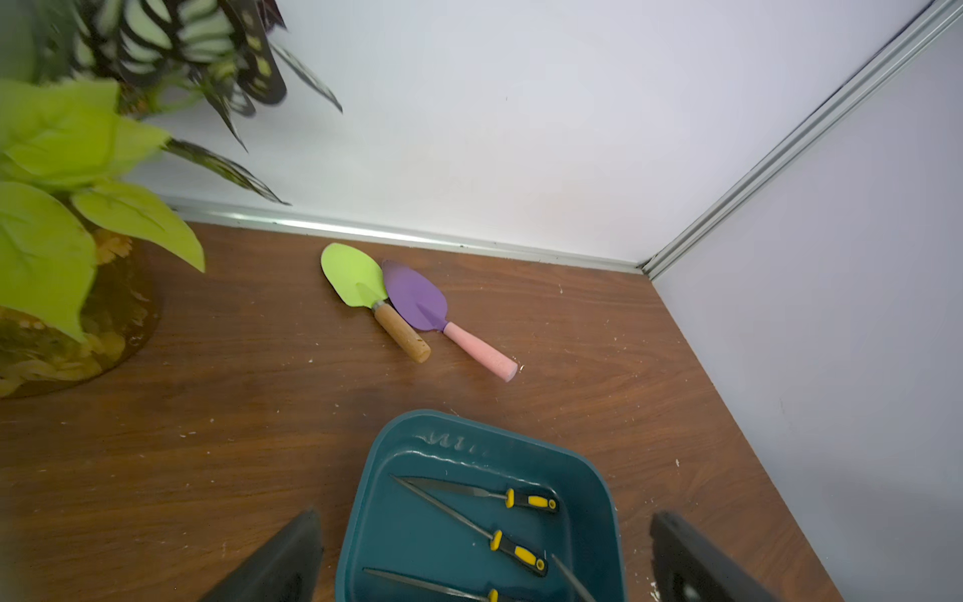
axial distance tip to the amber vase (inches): 6.9
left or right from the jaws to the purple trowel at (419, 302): left
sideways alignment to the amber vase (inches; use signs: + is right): -11.3
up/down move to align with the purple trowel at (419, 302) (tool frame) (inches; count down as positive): 3.3
